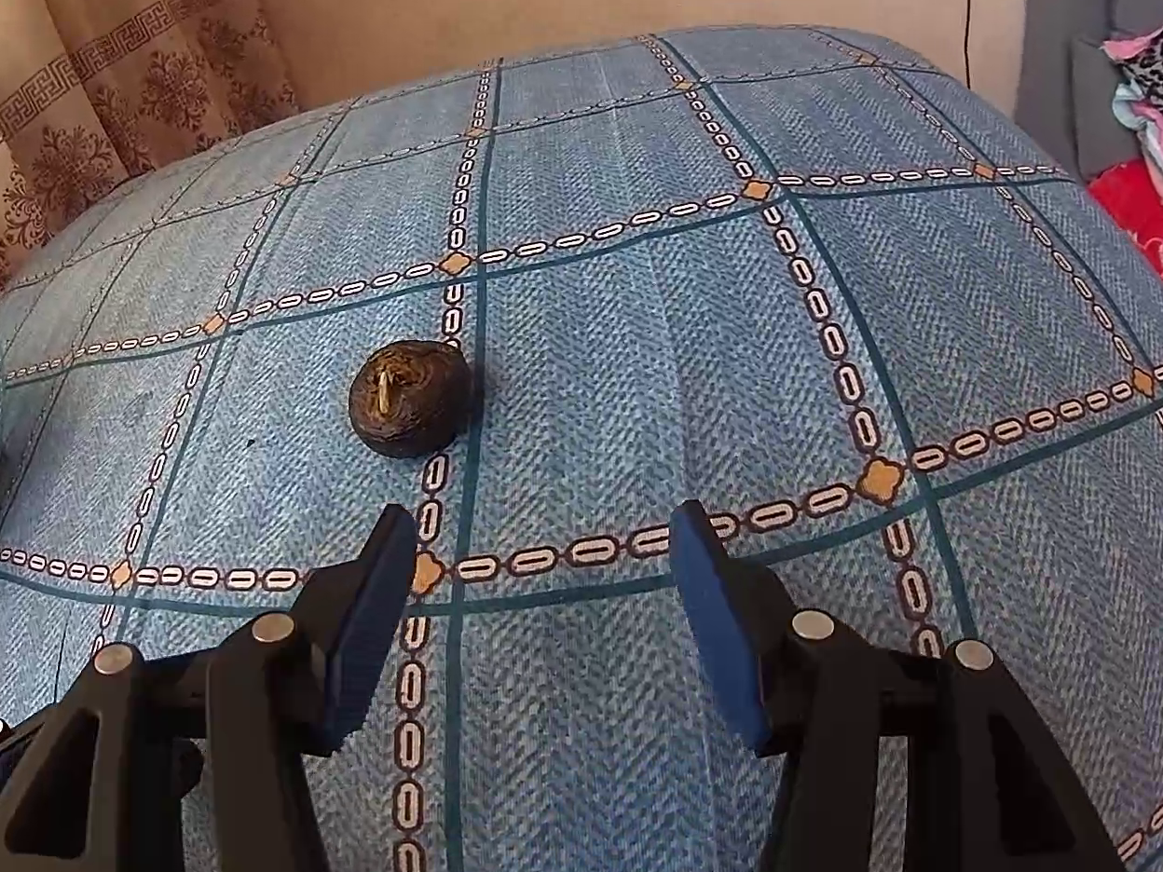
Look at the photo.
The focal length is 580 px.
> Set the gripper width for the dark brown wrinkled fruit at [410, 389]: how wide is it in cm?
3.8 centimetres
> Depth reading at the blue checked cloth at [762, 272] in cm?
19.1 centimetres
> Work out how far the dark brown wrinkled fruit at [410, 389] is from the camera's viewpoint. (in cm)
16.7 centimetres
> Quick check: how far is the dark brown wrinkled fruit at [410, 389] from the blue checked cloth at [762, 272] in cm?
12.6 centimetres
